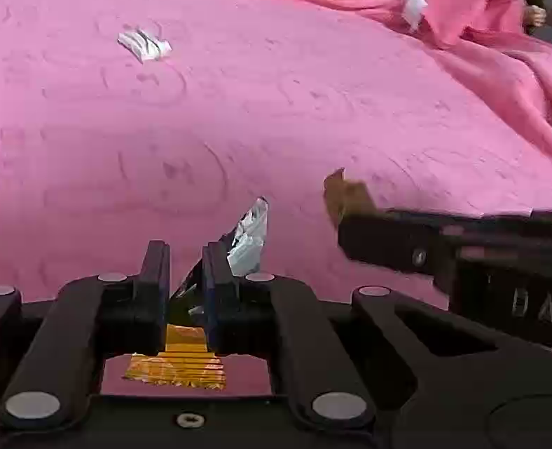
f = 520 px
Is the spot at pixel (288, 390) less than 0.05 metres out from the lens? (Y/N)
N
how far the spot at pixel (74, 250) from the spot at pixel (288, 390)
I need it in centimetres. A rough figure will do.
The direct distance between the spot at pixel (74, 250) and the spot at pixel (288, 390) works out to 17 centimetres.
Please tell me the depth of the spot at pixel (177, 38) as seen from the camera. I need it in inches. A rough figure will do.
The spot at pixel (177, 38) lies at roughly 17 inches from the camera.
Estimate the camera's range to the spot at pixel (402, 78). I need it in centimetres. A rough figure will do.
The depth of the spot at pixel (402, 78) is 51 centimetres.
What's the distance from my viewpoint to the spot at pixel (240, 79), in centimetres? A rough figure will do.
Along the camera's viewing axis, the spot at pixel (240, 79) is 40 centimetres out.
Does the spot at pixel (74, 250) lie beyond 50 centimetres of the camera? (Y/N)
N
